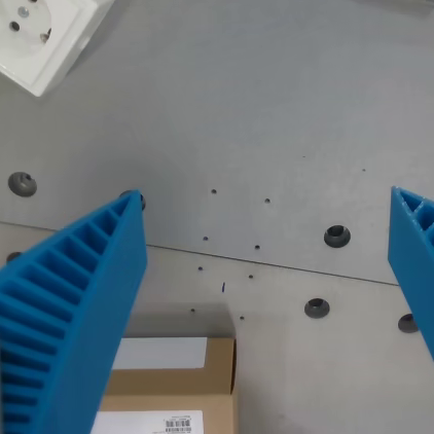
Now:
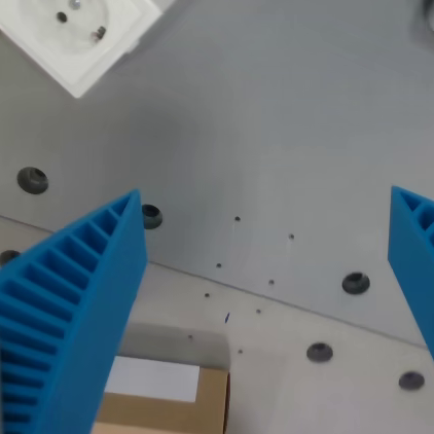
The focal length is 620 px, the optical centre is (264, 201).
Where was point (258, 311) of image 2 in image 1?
[250, 276]
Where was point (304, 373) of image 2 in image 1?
[306, 330]
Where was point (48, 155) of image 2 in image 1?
[31, 158]
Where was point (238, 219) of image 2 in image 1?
[214, 192]
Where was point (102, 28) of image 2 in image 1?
[50, 29]
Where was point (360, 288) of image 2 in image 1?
[343, 241]
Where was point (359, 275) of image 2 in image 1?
[340, 228]
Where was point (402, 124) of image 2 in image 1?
[349, 77]
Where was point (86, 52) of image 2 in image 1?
[38, 53]
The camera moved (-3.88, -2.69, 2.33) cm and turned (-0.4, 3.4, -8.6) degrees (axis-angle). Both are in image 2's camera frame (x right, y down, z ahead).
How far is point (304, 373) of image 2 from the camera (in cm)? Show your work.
Match in image 1: (306, 330)
Lens distortion: small
With the camera's turn undone = (306, 330) rotated by (0.4, -3.4, 8.6) degrees = (250, 327)
Disparity in x = 250 − 304 = -54 px
Pixels from centre = 250 − 264 = -14 px
Depth = (focal length × move right − pixels from centre × move ahead) ÷ disparity = (620 × (-3.88) − (-14) × 2.33) ÷ (-54) = (-2405.6 − (-32.62)) ÷ (-54) = -2372.98 ÷ (-54) = 43.9 cm
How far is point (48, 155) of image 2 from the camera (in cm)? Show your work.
Match in image 1: (31, 158)
Lens distortion: small
With the camera's turn undone = (31, 158) rotated by (0.4, -3.4, 8.6) degrees = (-2, 115)
Disparity in x = -2 − 48 = -50 px
Pixels from centre = -2 − 264 = -266 px
Depth = (focal length × move right − pixels from centre × move ahead) ÷ disparity = (620 × (-3.88) − (-266) × 2.33) ÷ (-50) = (-2405.6 − (-619.78)) ÷ (-50) = -1785.82 ÷ (-50) = 35.7 cm
